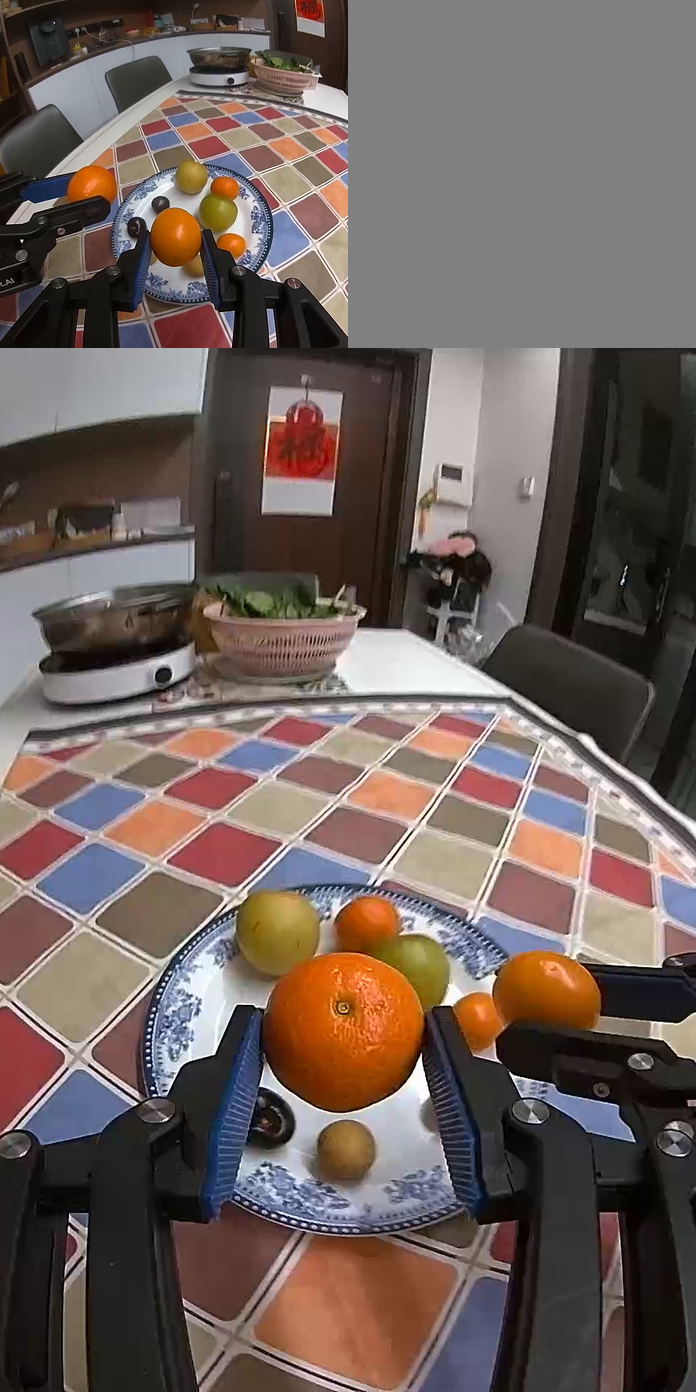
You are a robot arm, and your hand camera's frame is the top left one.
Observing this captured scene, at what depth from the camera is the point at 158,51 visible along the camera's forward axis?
1347 mm

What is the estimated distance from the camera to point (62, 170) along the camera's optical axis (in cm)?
41.1

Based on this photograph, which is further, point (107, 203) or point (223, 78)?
point (223, 78)

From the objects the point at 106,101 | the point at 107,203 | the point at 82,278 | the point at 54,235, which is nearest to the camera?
the point at 54,235

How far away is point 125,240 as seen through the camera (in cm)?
23.4

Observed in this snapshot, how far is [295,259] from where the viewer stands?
0.589 feet

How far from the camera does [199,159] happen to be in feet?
1.140

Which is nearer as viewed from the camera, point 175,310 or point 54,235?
point 54,235

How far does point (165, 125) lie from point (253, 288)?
45.0cm

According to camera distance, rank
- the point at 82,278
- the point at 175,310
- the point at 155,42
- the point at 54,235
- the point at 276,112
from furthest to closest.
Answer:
the point at 155,42 → the point at 276,112 → the point at 82,278 → the point at 175,310 → the point at 54,235

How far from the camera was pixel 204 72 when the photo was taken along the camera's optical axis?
2.100ft

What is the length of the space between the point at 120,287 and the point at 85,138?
110.0 centimetres

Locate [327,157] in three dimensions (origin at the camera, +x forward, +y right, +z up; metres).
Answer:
(0.298, 0.319, 0.040)

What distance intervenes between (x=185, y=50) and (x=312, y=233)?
1.950 meters

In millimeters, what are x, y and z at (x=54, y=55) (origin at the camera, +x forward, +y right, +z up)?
(919, -822, 828)

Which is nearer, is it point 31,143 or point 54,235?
point 54,235

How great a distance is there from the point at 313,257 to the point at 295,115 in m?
0.407

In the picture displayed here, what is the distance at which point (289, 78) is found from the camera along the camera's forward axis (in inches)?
18.21

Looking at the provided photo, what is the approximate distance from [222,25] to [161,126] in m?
1.663

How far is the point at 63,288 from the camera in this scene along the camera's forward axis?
0.060 metres

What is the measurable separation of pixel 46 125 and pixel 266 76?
881 mm

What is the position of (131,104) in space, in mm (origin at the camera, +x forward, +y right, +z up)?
(793, -191, 314)

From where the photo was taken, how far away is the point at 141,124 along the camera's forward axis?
502mm
